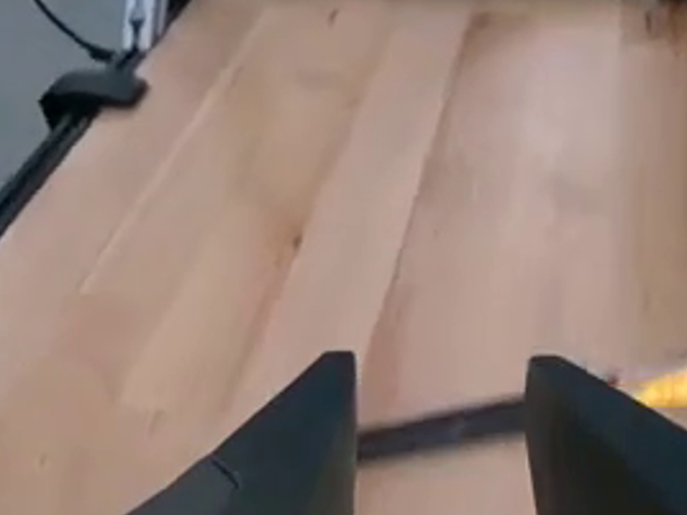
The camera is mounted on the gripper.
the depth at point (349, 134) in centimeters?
Around 44.6 cm

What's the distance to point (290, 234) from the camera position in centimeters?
Around 39.0 cm

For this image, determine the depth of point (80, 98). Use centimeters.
Around 48.8 cm

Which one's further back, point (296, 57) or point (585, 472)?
Point (296, 57)

